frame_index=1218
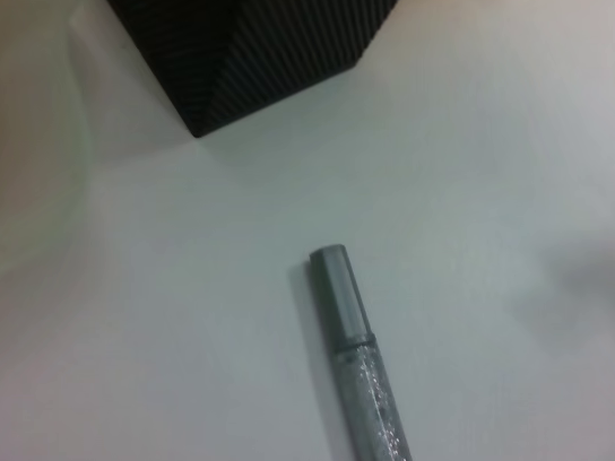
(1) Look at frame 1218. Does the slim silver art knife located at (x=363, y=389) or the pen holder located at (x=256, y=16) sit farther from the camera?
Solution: the slim silver art knife
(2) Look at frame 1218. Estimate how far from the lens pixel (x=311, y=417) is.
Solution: 21.1 centimeters
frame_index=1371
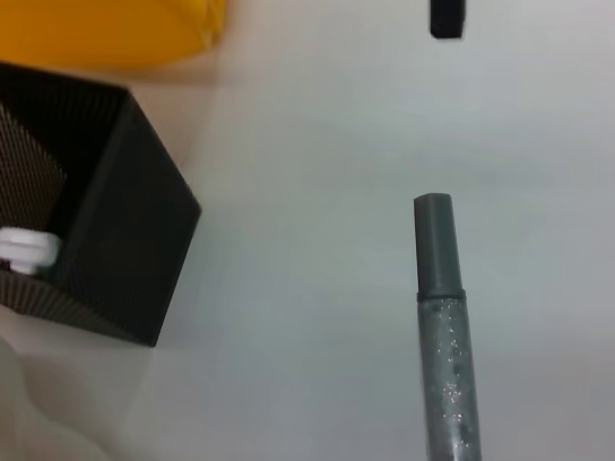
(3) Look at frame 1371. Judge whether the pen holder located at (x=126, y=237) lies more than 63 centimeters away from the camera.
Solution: no
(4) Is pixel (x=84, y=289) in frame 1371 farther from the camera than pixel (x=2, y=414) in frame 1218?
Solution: yes
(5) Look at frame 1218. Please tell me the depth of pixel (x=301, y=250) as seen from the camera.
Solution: 22.9 centimeters
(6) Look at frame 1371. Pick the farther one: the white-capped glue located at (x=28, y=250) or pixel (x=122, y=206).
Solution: pixel (x=122, y=206)
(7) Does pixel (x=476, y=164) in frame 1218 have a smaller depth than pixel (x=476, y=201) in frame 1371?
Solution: yes
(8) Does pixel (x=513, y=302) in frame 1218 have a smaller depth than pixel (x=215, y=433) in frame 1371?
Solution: yes
